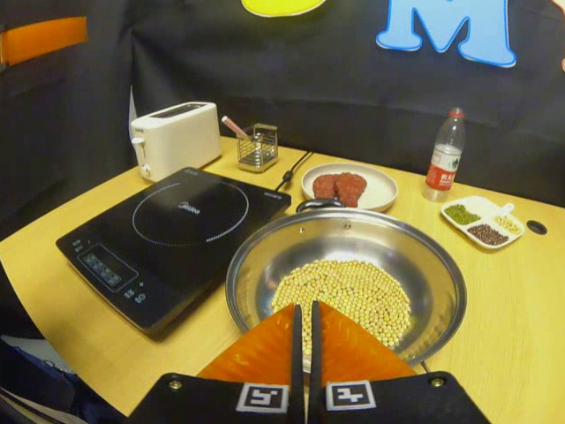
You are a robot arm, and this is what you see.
Q1. Which is the more faraway one, the surface at [536, 126] or the surface at [300, 64]?
A1. the surface at [300, 64]

Q2. depth of the surface at [347, 184]
Give it in centimeters.
A2. 59.7 cm

Q3. I want to know how far the surface at [300, 64] is from the surface at [317, 356]. Give it in centimeters.
A3. 77.3 cm

Q4. Which is closer to the camera if you compare the surface at [310, 114] and the surface at [317, 356]?
A4. the surface at [317, 356]

Q5. depth from camera for the surface at [410, 381]
Give it in centimeters.
A5. 6.7 cm

Q6. What's the range from the camera to the surface at [205, 225]? Give it in centimeters.
A6. 41.8 cm

Q7. I want to know how far the surface at [410, 381] is from the surface at [205, 225]. Give it in centimeters.
A7. 38.6 cm

